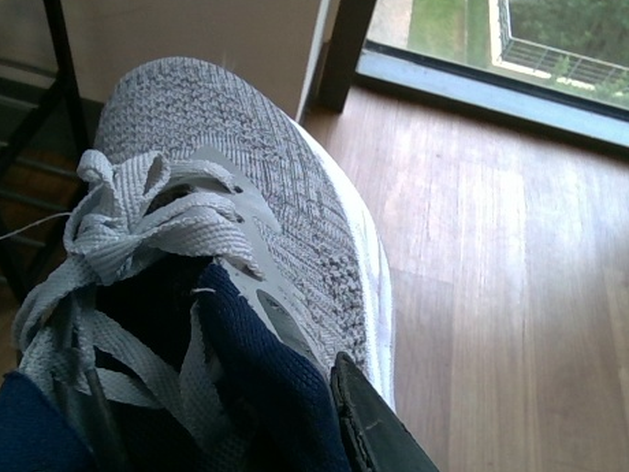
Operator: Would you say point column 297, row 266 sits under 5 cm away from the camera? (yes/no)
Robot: no
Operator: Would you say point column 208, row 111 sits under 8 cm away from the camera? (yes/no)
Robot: no
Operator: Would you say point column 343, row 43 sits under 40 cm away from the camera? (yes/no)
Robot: no
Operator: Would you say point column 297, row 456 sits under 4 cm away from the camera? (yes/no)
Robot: no
